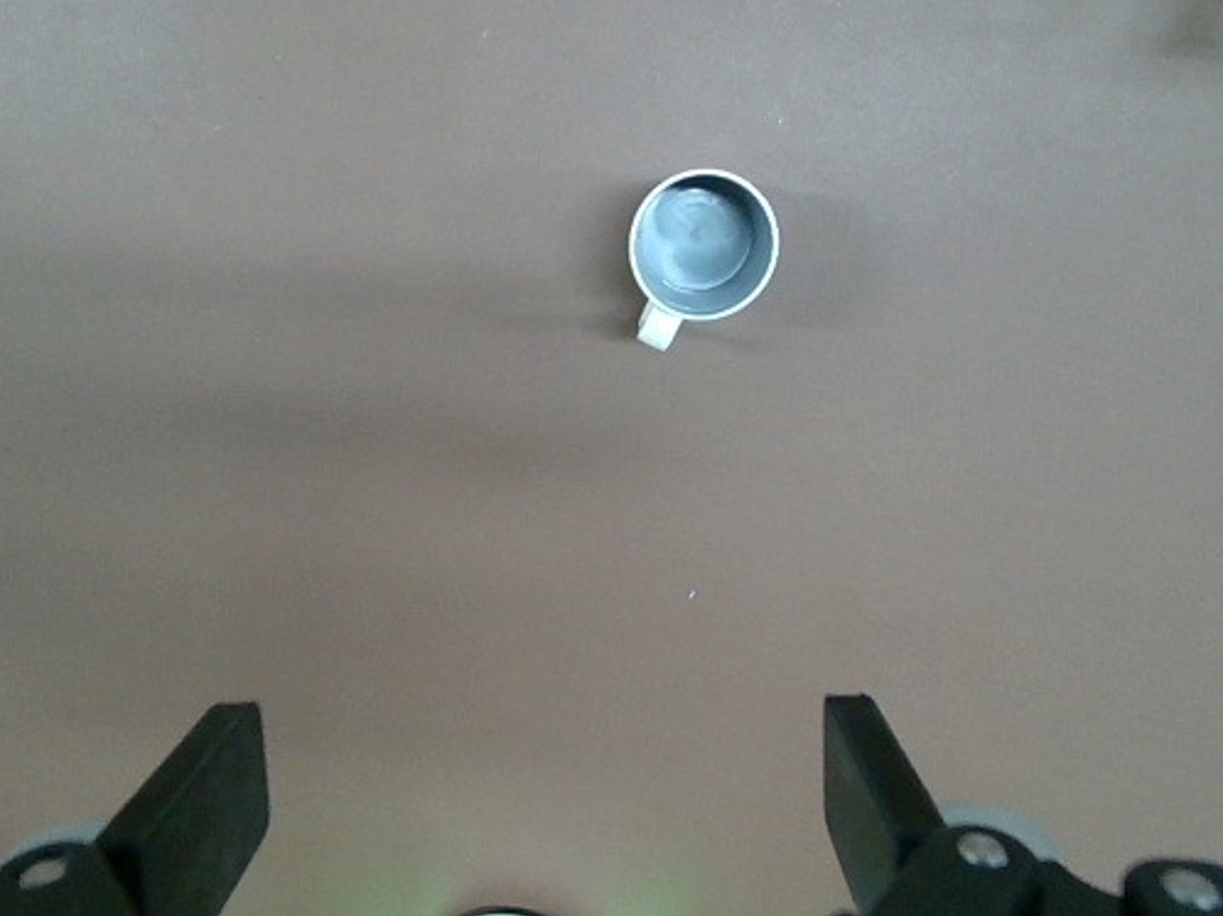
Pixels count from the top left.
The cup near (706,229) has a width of 91 millimetres.
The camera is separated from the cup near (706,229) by 611 millimetres.
